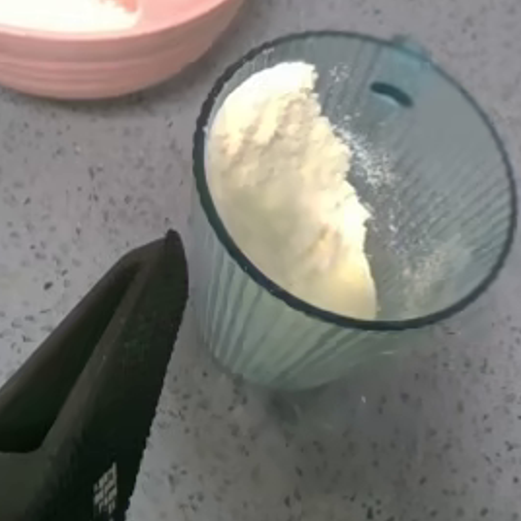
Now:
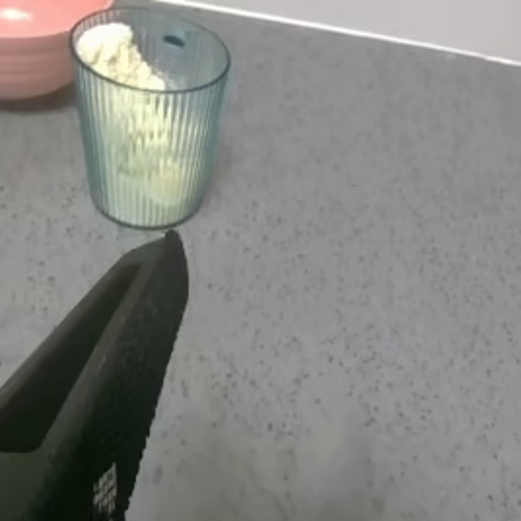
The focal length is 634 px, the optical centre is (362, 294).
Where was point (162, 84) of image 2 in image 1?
[347, 152]
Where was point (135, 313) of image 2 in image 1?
on the gripper
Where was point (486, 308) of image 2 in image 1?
out of view
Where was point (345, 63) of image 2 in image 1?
out of view
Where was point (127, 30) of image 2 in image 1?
[307, 72]
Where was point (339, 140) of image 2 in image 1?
out of view
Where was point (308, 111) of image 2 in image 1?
out of view
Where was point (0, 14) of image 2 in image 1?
out of view
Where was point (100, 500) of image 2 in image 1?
on the gripper
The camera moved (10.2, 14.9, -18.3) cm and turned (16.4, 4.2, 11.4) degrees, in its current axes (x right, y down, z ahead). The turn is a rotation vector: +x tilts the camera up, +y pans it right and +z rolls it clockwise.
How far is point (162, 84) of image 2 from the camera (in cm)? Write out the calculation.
Same point in image 1: (347, 152)
Lens distortion: small
Corrected for the turn = (347, 152) rotated by (-16.4, -4.2, -11.4) degrees = (292, 345)
Shift in y = 345 - 84 = 261 px
Pixels from centre = 345 - 294 = 51 px
Depth = (focal length * move down - pixels from centre * move ahead) / shift = (634 * 14.9 - 51 * (-18.3)) / 261 = (9446.6 - (-933.3)) / 261 = 10379.9 / 261 = 39.8 cm
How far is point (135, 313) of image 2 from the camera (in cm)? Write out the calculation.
Same point in image 1: it moves with the camera, so can't triangulate
Depth: about 9.4 cm
